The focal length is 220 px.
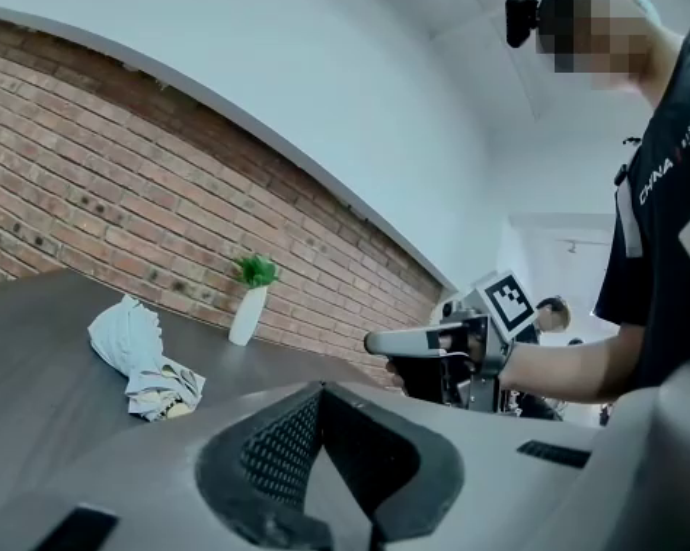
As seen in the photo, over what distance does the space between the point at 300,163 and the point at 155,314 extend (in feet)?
2.30

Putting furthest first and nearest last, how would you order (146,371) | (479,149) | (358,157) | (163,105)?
(479,149) > (358,157) > (163,105) > (146,371)

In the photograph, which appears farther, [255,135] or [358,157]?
[358,157]

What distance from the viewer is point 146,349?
251 mm

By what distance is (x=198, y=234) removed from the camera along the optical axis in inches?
25.31

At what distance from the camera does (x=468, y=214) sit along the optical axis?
1505mm

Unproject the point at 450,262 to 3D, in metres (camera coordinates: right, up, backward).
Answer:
(0.699, 0.087, -1.399)

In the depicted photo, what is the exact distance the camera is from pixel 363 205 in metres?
0.93

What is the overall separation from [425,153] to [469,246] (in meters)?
0.79

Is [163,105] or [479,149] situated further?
[479,149]

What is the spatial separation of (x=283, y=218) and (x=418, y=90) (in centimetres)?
116.1

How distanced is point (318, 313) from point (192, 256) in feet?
1.87

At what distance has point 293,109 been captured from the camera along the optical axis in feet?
2.17

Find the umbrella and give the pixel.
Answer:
(140, 355)

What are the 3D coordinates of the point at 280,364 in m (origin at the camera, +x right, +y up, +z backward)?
(-0.205, -0.287, -0.657)

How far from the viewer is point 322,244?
3.122ft

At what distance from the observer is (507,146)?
1.70m

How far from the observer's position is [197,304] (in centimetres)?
66.0
